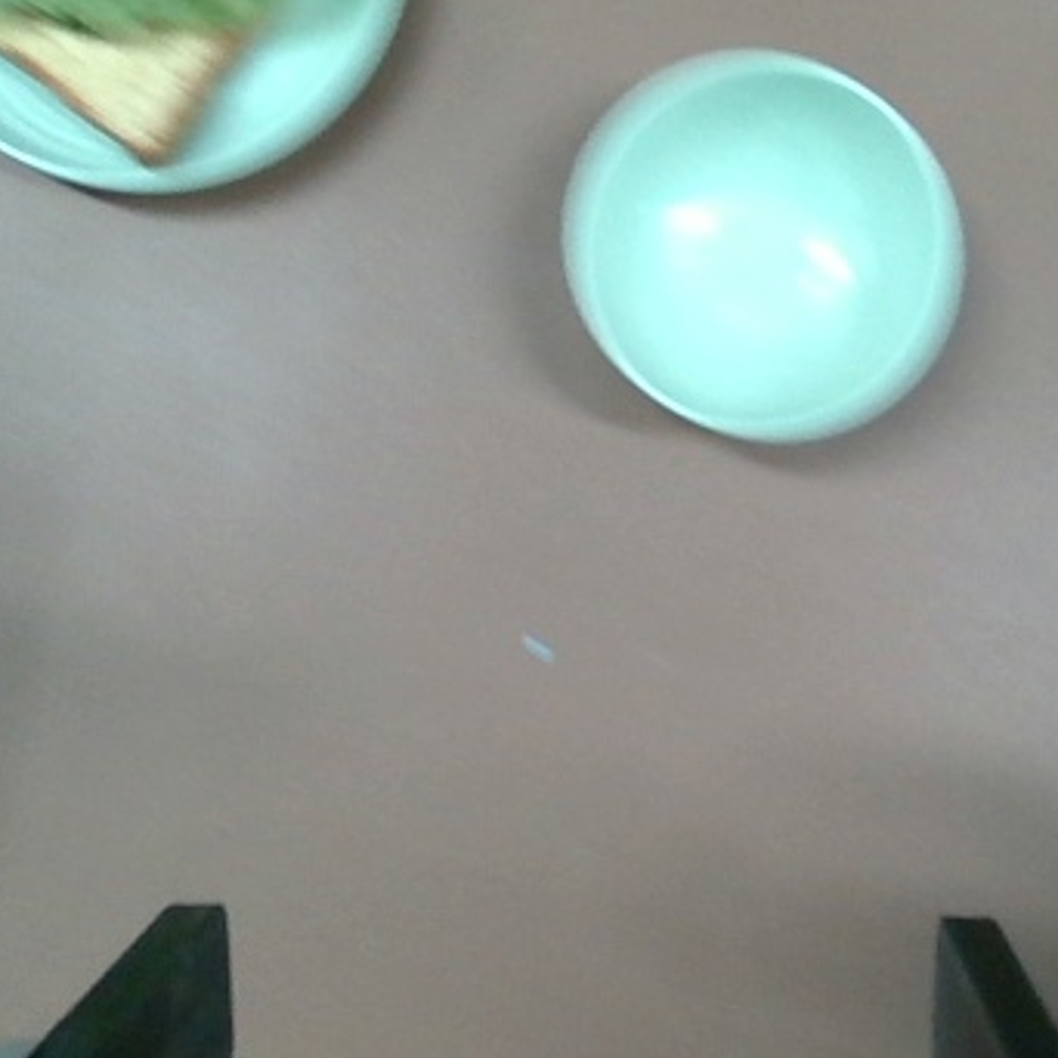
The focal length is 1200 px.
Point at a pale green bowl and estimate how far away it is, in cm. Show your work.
Location: (762, 242)
Edge pixels: (680, 413), (847, 78)
Size in the image = sqrt((847 - 680)^2 + (413 - 78)^2) = 374 px
Physical size: about 13.6 cm
Depth = focal length * physical size / size in the image = 1200 * 13.6 / 374 = 43.6 cm
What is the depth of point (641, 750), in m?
0.475
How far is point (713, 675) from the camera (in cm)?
47.6
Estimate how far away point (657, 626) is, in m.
0.476
